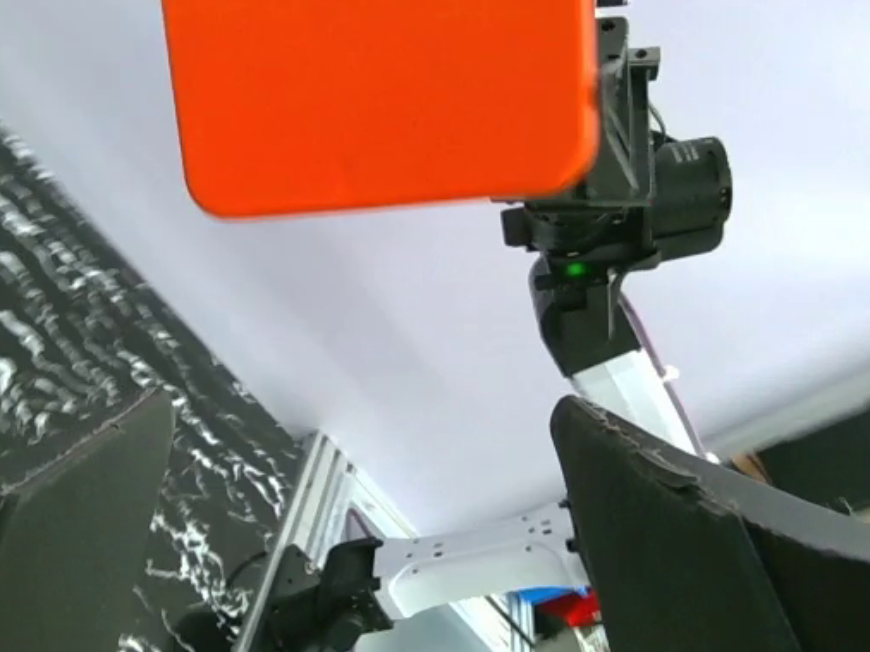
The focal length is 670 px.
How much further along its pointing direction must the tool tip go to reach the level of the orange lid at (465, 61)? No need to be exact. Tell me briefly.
The gripper's remaining advance to be level with the orange lid at (465, 61) is 0.17m.
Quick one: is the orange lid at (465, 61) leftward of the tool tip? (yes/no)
No.
